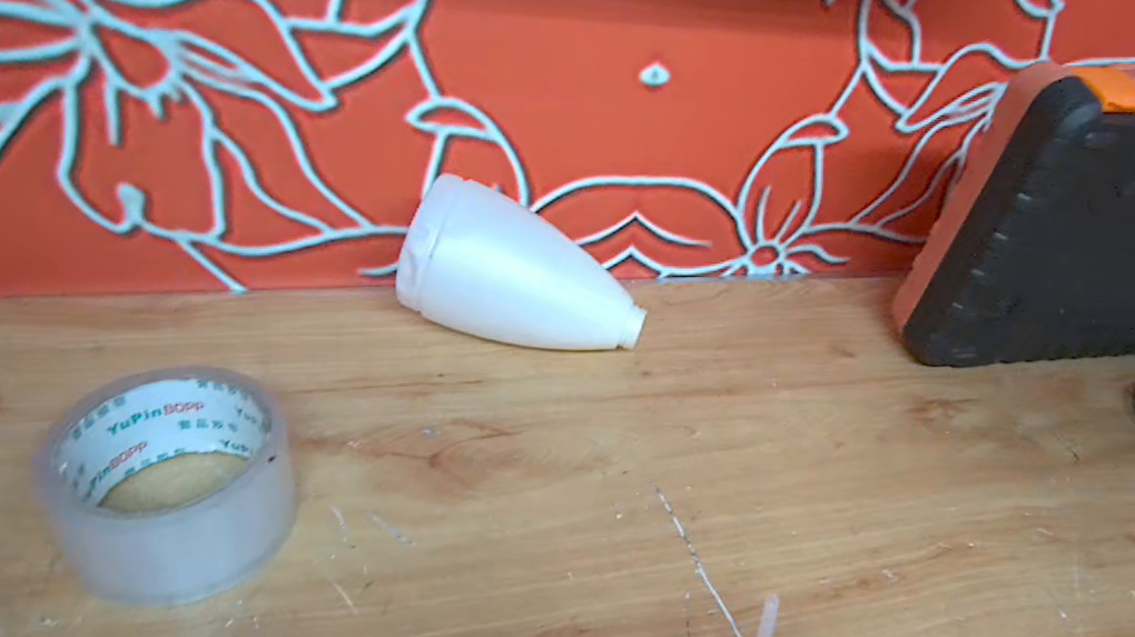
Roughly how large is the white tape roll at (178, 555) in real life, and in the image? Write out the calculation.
Physical size ≈ 10.1 cm
Opposite edges: (134, 376), (207, 595)
Apparent size = √((207 - 134)² + (595 - 376)²) = 231 px
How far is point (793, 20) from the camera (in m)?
0.505
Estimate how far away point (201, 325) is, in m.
0.440
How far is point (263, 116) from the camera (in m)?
0.420
